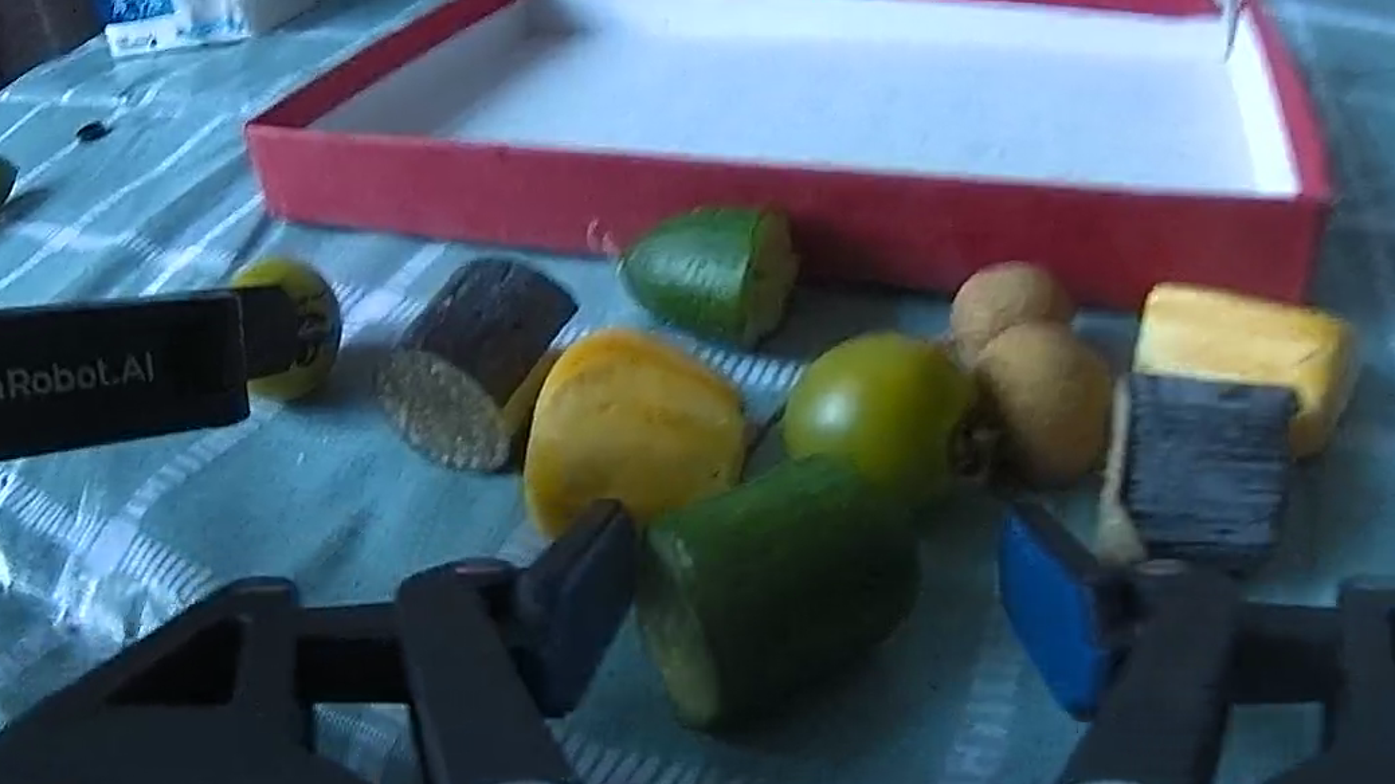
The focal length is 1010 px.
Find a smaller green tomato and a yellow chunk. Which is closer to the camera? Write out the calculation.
Smaller green tomato: pixel (886, 400), depth ≈ 17.3 cm
Yellow chunk: pixel (1199, 334), depth ≈ 19.9 cm
Comparison: 17.3 < 19.9
Closer: smaller green tomato
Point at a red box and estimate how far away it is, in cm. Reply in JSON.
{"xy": [937, 122], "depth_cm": 33.2}
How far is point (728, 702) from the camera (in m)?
0.137
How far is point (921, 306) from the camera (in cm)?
24.4
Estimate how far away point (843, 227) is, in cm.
23.9
